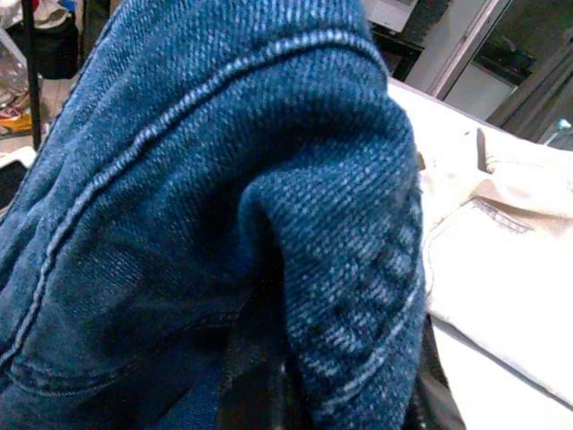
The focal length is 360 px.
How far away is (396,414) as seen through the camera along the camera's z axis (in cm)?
5.5

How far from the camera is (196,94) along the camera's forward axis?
2.32 inches

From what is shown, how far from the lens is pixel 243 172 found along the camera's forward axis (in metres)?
0.060

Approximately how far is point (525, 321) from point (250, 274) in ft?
0.783

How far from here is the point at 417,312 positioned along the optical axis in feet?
0.200

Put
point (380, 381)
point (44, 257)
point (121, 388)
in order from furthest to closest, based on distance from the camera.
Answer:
point (121, 388), point (44, 257), point (380, 381)

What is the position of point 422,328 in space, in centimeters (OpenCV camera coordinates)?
(2.4, 2.0, 6.2)

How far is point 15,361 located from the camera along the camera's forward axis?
98 mm

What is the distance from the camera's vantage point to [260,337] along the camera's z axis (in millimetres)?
63

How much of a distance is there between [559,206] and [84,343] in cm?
31.5

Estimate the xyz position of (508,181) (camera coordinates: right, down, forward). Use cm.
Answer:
(17.2, -2.4, 27.4)

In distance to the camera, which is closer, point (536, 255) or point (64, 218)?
point (64, 218)

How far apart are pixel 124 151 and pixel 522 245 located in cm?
29.7

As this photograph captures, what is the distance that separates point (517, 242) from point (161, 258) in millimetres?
285

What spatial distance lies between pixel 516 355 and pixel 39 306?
259 millimetres

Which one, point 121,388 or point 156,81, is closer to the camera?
point 156,81

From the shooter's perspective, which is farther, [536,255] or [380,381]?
[536,255]

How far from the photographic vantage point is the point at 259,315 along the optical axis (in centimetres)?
6.8

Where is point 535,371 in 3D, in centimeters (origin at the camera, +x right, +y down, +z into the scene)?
(15.9, 10.0, 22.6)

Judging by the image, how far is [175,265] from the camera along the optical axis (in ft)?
0.225

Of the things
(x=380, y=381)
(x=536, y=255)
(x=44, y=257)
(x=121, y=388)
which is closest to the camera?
(x=380, y=381)

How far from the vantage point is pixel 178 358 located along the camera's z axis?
0.108 meters

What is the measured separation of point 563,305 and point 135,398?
0.276m
